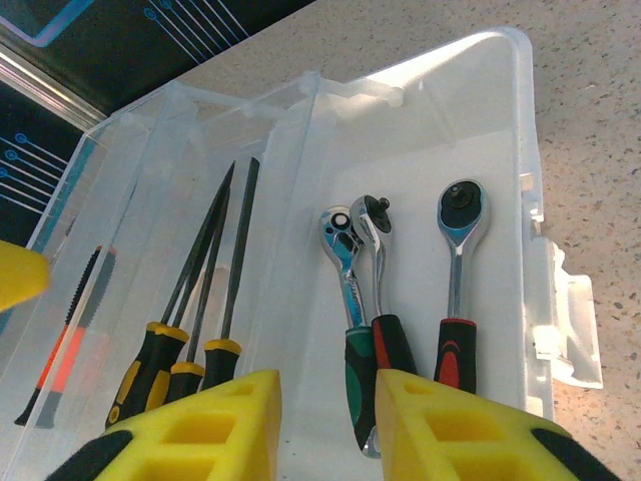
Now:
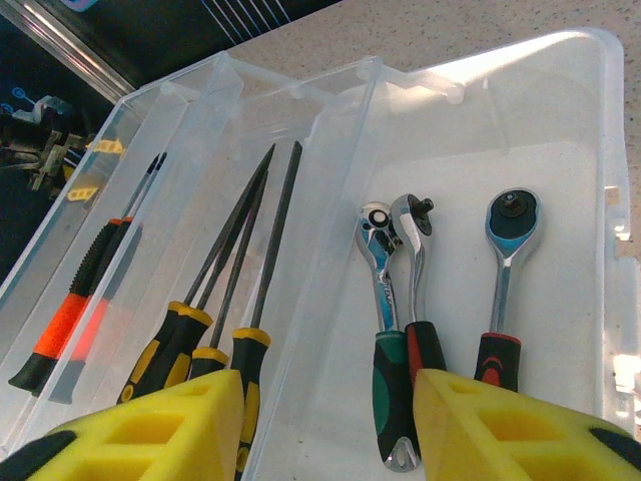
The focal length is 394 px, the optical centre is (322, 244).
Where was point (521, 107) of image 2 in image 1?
[458, 103]
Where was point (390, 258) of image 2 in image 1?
[355, 257]
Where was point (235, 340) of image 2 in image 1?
[207, 352]
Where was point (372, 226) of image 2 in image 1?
[334, 230]
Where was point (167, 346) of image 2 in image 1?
[147, 365]
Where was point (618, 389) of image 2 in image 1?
[538, 357]
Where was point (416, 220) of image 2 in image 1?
[373, 220]
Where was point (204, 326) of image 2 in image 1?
[181, 342]
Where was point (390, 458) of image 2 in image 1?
[366, 446]
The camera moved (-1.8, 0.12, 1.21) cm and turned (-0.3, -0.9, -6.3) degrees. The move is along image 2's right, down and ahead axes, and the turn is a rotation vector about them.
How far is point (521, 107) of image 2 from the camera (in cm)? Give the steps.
Match in image 1: (458, 103)
Lens distortion: small
With the camera's turn undone = (458, 103) rotated by (0.3, 0.9, 6.3) degrees = (480, 116)
Disparity in x = 480 − 521 = -41 px
Pixels from centre = 480 − 322 = 158 px
Depth = (focal length × move right − pixels from centre × move ahead) ÷ disparity = (394 × (-1.8) − 158 × 1.21) ÷ (-41) = (-709.2 − 191.18) ÷ (-41) = -900.38 ÷ (-41) = 22.0 cm
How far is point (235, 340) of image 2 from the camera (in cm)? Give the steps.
Match in image 1: (207, 352)
Lens distortion: small
With the camera's turn undone = (207, 352) rotated by (0.3, 0.9, 6.3) degrees = (203, 336)
Disparity in x = 203 − 235 = -32 px
Pixels from centre = 203 − 322 = -119 px
Depth = (focal length × move right − pixels from centre × move ahead) ÷ disparity = (394 × (-1.8) − (-119) × 1.21) ÷ (-32) = (-709.2 − (-143.99)) ÷ (-32) = -565.21 ÷ (-32) = 17.7 cm
